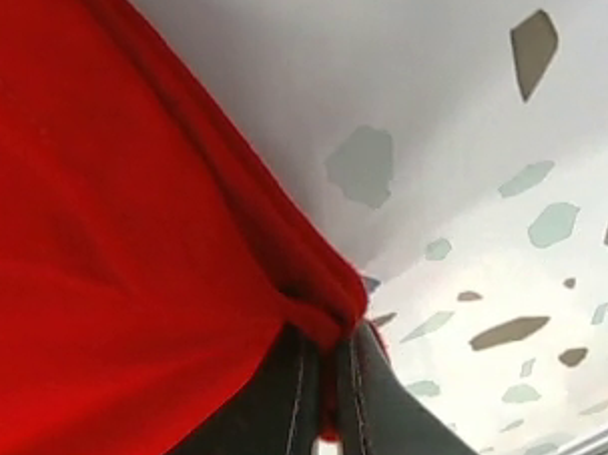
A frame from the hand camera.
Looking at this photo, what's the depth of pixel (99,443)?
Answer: 17.3 centimeters.
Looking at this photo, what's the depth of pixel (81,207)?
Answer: 11.9 centimeters.
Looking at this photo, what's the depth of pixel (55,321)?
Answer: 13.9 centimeters.
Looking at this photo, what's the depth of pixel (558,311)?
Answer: 20.0 centimeters.
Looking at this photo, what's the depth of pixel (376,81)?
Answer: 12.5 centimeters.
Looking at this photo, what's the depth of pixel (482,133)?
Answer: 14.0 centimeters.
